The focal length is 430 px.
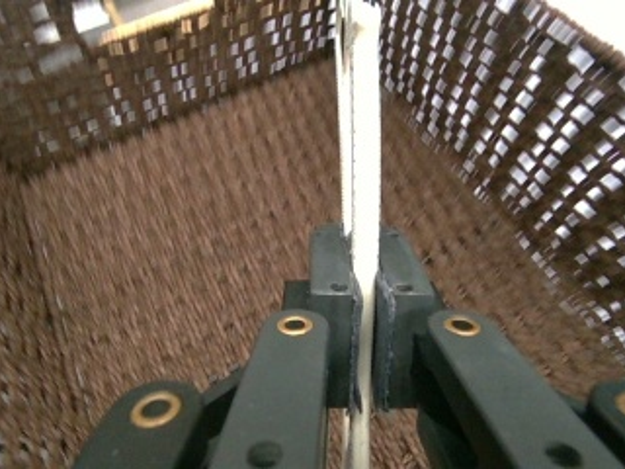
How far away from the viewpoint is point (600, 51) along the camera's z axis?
0.509ft

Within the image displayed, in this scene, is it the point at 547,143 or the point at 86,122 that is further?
the point at 86,122

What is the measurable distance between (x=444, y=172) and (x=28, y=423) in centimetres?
25.3

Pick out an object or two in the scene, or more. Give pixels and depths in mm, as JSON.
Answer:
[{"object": "thin cream bar", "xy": [364, 147], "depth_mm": 85}]

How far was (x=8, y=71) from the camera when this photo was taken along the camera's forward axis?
9.10 inches

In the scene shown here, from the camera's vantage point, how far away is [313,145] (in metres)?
0.285

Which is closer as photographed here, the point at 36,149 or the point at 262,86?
the point at 36,149

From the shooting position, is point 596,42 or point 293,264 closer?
point 596,42

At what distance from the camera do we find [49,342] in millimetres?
219

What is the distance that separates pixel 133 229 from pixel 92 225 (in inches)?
1.06

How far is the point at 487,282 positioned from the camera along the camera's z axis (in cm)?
23.4

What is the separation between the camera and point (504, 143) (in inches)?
8.82

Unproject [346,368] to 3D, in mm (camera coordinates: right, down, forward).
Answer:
(7, 26, 83)

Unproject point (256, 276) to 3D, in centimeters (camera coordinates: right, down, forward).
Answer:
(-3.2, 2.4, 24.3)

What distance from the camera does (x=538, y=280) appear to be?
23.3 centimetres

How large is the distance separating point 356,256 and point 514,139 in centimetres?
16.8

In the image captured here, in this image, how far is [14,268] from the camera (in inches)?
8.64
